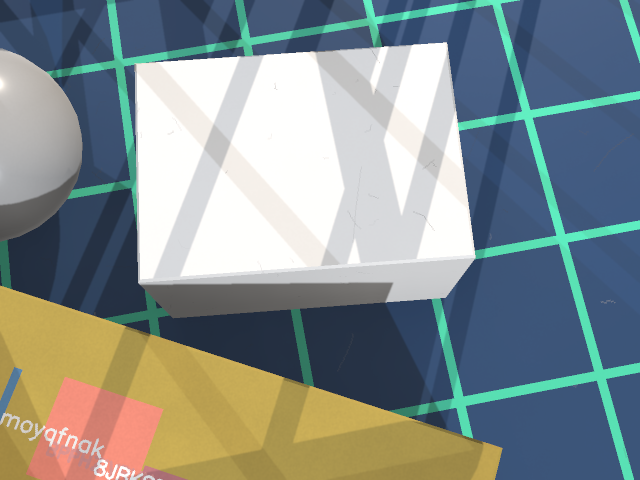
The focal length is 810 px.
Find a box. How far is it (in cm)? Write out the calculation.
Position in the image: (299, 180)
Opposite edges: (137, 192), (463, 169)
Apparent span = sqrt((463 - 137)^2 + (192 - 169)^2) = 327 px
Physical span ≈ 9.9 cm
Depth = focal length * physical span / apparent span = 810 * 9.9 / 327 = 24.5 cm
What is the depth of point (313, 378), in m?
0.287
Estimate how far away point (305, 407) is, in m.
0.217
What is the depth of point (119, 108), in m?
0.315
